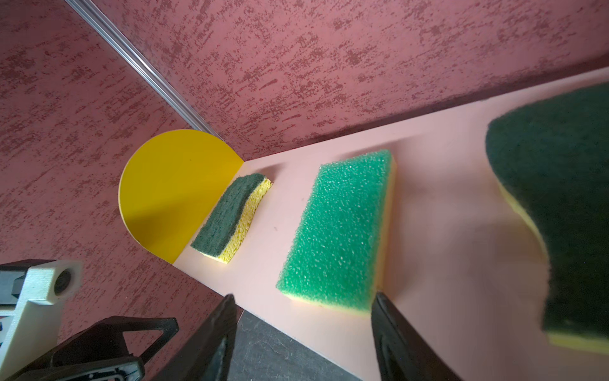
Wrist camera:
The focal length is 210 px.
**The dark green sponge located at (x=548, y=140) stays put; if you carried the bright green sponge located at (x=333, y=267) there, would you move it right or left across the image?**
right

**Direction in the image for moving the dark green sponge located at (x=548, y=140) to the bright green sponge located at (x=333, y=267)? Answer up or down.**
down

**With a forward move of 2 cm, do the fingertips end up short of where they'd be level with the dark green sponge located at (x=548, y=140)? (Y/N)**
Y

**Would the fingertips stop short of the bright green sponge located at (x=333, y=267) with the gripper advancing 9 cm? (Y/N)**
N

